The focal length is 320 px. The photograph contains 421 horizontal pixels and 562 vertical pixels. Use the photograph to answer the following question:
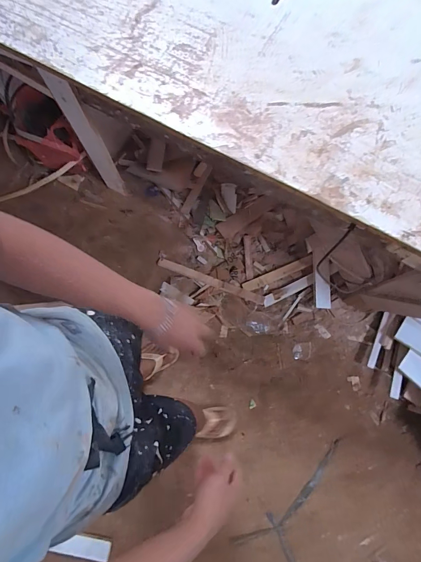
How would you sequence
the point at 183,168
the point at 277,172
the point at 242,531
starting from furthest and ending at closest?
1. the point at 183,168
2. the point at 242,531
3. the point at 277,172

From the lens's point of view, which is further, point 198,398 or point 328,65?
point 198,398

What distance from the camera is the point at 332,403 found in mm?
1428

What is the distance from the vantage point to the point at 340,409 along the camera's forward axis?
4.665 ft

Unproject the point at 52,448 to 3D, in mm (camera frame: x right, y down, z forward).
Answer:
(-149, 158, 303)

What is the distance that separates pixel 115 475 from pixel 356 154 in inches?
30.27

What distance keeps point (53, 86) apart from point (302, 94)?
0.794 metres

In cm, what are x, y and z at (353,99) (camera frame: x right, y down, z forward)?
(32.9, -41.8, 74.1)

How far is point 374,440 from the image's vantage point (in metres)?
1.382

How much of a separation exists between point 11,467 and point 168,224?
1.446 metres

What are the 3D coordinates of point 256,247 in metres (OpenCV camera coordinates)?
(0.224, -0.165, 1.565)

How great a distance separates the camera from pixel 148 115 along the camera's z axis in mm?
723

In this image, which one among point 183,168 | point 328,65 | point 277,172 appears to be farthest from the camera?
point 183,168

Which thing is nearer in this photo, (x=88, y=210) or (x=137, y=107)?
(x=137, y=107)

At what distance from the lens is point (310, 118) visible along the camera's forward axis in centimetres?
72.3

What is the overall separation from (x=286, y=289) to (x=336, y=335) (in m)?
0.305

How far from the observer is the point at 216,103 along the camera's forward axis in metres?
0.731

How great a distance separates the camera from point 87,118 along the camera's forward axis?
1133mm

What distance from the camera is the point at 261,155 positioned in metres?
0.697

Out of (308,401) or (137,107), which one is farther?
(308,401)

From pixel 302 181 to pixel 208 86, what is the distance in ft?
1.038

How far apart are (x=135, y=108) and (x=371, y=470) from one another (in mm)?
1617

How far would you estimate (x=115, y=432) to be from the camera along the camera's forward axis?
49.9cm
